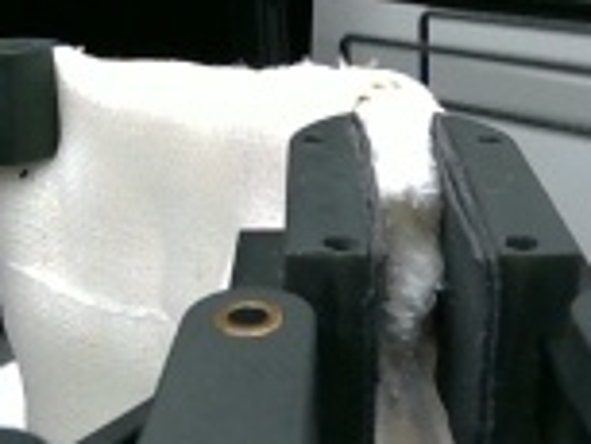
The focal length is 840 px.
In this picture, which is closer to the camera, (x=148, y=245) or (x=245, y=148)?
(x=245, y=148)

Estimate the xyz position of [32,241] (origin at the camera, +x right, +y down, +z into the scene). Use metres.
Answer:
(-0.055, 0.004, 0.178)

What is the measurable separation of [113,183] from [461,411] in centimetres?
10.4

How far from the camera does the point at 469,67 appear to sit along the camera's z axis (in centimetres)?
163.4

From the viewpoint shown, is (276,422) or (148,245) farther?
(148,245)

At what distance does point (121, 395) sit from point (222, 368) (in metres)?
0.115

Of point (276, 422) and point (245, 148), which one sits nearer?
point (276, 422)

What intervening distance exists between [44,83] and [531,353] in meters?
0.125

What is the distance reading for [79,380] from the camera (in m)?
0.177

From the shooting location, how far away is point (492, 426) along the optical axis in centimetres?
8.0

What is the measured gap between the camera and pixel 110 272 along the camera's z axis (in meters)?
0.171

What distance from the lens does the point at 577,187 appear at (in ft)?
5.126

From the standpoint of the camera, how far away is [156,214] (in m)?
0.164

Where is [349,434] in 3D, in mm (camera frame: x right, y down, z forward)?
(5, 19, 79)

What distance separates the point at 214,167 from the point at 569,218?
5.067ft

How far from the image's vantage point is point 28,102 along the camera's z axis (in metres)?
0.169

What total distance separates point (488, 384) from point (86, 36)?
1543 millimetres

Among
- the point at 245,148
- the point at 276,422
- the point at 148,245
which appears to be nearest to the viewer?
the point at 276,422

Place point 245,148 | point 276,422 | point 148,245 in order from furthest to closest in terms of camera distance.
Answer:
point 148,245, point 245,148, point 276,422

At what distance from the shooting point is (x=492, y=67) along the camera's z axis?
1596 mm

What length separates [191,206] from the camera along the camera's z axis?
15.6 centimetres

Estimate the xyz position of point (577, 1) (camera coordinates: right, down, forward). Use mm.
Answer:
(381, -297, 1095)

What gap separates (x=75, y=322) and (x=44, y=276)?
12mm
